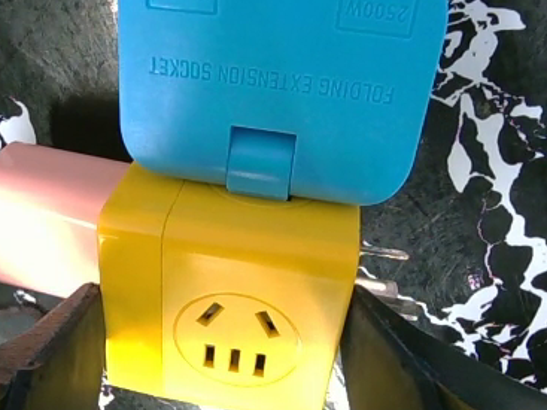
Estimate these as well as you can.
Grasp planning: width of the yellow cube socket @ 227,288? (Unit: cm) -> Approximately 5.6 centimetres.
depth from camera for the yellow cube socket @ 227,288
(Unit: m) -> It's 0.131 metres away.
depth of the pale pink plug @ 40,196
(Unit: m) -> That's 0.153 metres.
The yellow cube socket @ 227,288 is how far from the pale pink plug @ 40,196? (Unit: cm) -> About 5.8 centimetres, straight-line.
